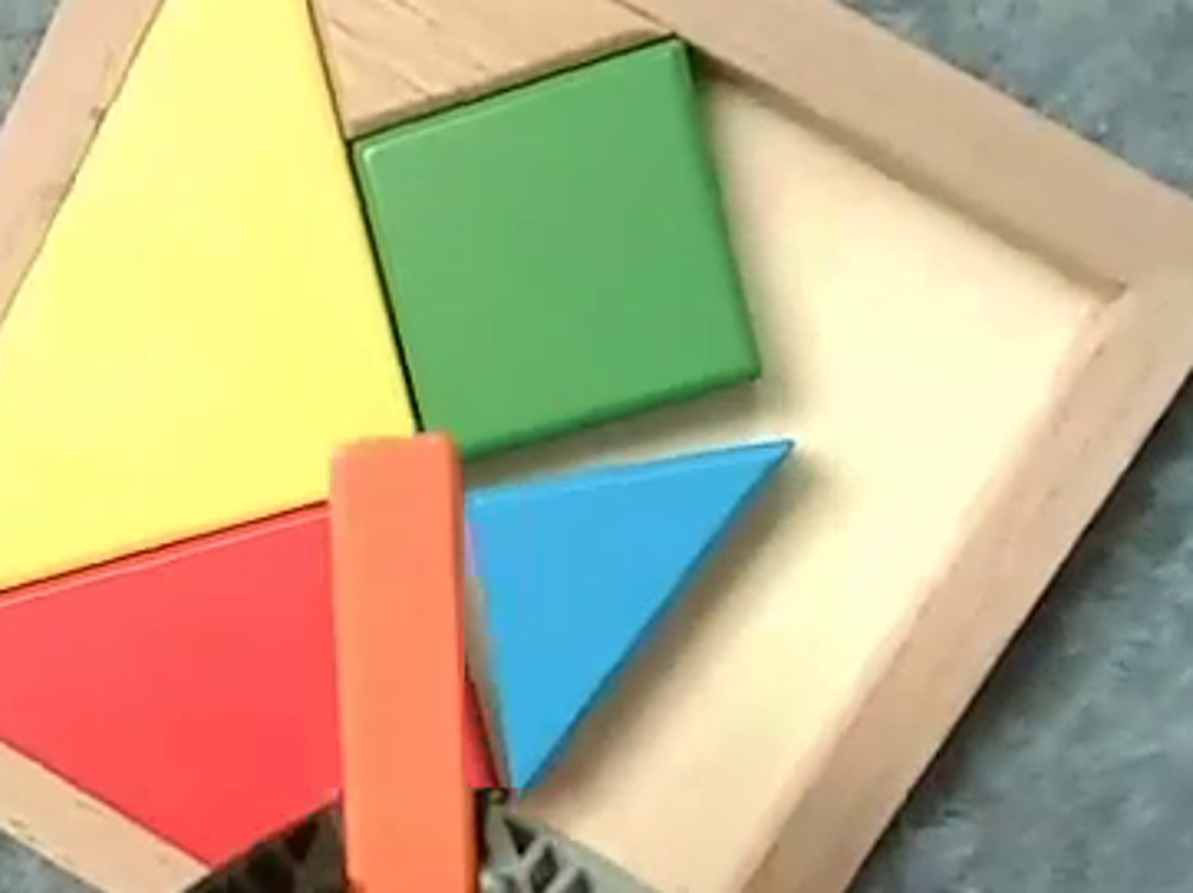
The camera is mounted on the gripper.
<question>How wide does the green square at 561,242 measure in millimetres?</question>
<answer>Roughly 36 mm.</answer>
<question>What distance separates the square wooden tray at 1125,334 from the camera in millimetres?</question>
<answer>That's 147 mm.</answer>
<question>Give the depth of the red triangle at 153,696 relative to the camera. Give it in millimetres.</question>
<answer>Approximately 166 mm.</answer>
